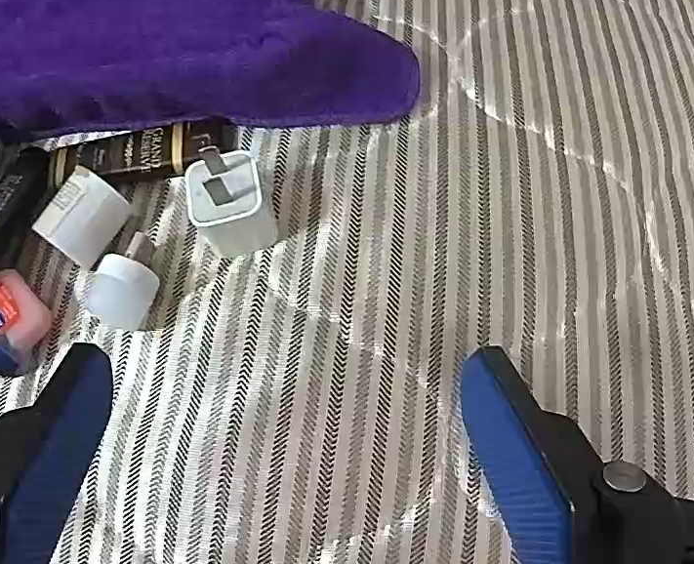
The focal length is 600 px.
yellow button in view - no
